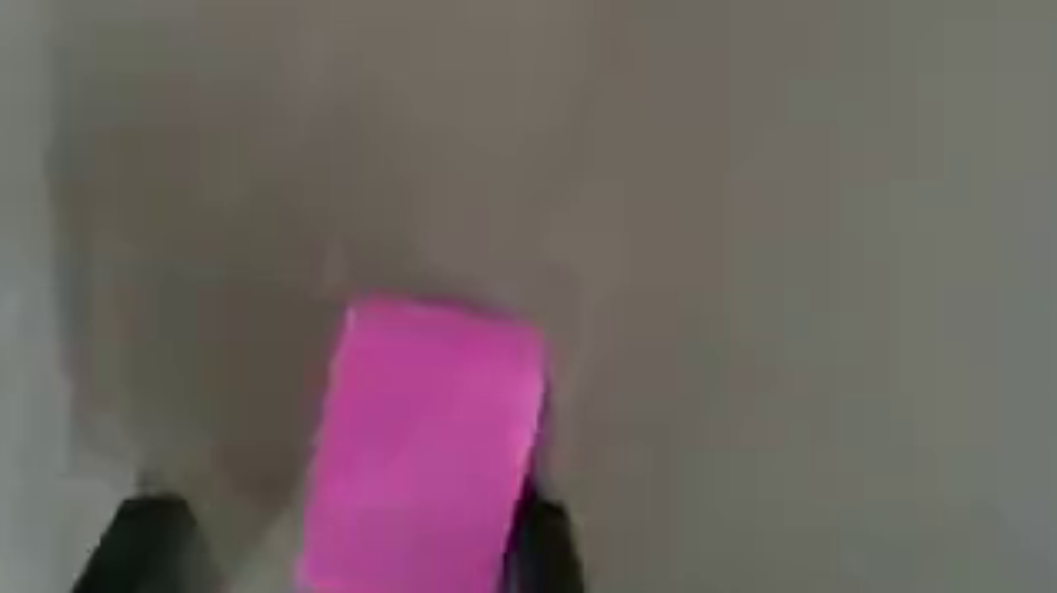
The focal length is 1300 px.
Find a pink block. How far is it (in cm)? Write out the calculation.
Position in the image: (418, 458)
Edge pixels: (317, 437), (527, 479)
Apparent span = sqrt((527 - 317)**2 + (479 - 437)**2) = 214 px
Real span ~ 2.3 cm
Depth = focal length * real span / apparent span = 1300 * 2.3 / 214 = 14.0 cm
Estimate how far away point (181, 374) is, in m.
0.153
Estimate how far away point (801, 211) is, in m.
0.144
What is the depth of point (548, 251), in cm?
14.7
